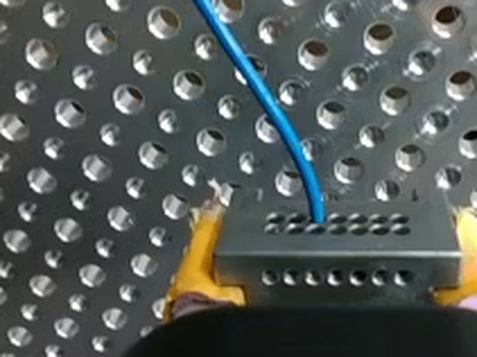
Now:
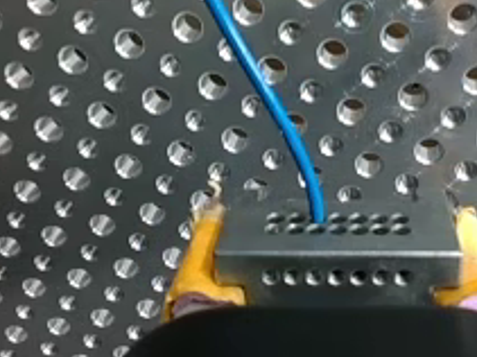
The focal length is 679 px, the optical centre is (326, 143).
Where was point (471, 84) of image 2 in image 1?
[454, 89]
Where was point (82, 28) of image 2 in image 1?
[51, 20]
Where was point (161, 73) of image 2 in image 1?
[134, 70]
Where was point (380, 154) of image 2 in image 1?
[361, 159]
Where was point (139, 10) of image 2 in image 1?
[112, 2]
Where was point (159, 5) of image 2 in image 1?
out of view
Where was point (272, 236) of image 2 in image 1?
on the gripper
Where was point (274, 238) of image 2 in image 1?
on the gripper
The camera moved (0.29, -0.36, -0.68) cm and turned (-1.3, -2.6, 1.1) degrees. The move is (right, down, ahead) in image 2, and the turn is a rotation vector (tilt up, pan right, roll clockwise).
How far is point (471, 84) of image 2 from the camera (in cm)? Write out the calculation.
In image 1: (454, 89)
Lens distortion: small
Corrected for the turn = (454, 89) rotated by (1.3, 2.6, -1.1) degrees = (485, 70)
Shift in x = 485 - 471 = 14 px
Pixels from centre = 485 - 326 = 159 px
Depth = (focal length * move right - pixels from centre * move ahead) / shift = (679 * 0.29 - 159 * (-0.68)) / 14 = (196.91 - (-108.12)) / 14 = 305.03 / 14 = 21.8 cm
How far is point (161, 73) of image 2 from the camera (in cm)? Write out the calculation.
In image 1: (134, 70)
Lens distortion: small
Corrected for the turn = (134, 70) rotated by (1.3, 2.6, -1.1) degrees = (165, 59)
Shift in y = 59 - 73 = -14 px
Pixels from centre = 59 - 143 = -84 px
Depth = (focal length * move down - pixels from centre * move ahead) / shift = (679 * (-0.36) - (-84) * (-0.68)) / (-14) = (-244.44 - 57.12) / (-14) = -301.56 / (-14) = 21.5 cm
